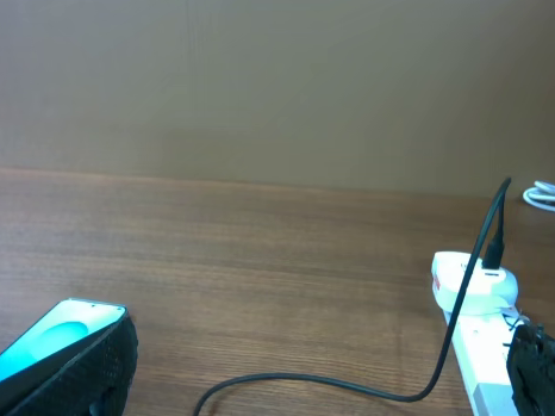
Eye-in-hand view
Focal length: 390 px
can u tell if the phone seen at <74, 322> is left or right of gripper left
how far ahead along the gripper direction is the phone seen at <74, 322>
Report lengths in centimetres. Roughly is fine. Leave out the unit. 19
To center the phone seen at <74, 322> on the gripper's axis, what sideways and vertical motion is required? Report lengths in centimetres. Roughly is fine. left by 22 / down by 16
